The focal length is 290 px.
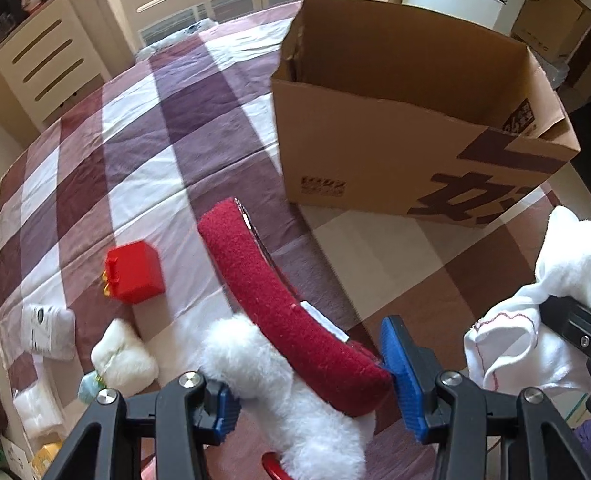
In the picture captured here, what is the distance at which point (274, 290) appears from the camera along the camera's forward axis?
0.304 feet

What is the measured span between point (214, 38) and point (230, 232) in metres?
0.50

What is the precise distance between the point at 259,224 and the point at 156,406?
24.3cm

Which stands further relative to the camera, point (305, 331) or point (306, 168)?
point (306, 168)

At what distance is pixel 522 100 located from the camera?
0.20 meters

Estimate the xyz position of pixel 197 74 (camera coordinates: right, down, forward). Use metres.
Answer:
(-0.160, -0.261, 0.395)

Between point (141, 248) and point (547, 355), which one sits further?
point (141, 248)

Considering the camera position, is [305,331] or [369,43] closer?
[305,331]

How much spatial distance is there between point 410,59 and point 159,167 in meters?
0.32

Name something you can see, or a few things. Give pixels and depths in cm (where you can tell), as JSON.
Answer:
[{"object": "open-topped cardboard box", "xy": [377, 152], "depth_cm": 19.4}, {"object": "small red box", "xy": [136, 271], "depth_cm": 25.3}, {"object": "red fuzzy headband", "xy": [281, 305], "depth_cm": 8.9}, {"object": "checked tablecloth", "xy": [162, 143], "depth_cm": 35.0}, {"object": "white pouch", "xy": [47, 331]}]

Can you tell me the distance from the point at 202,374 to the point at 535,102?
30.7 centimetres

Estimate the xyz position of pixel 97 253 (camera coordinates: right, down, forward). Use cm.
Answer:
(-24.5, 1.4, 30.3)

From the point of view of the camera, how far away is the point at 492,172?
0.582 feet

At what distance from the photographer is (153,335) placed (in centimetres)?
26.7

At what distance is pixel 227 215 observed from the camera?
0.370 feet

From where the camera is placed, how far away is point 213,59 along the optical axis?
0.41 meters

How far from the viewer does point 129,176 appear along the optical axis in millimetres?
336

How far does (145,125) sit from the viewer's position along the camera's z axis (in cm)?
36.6
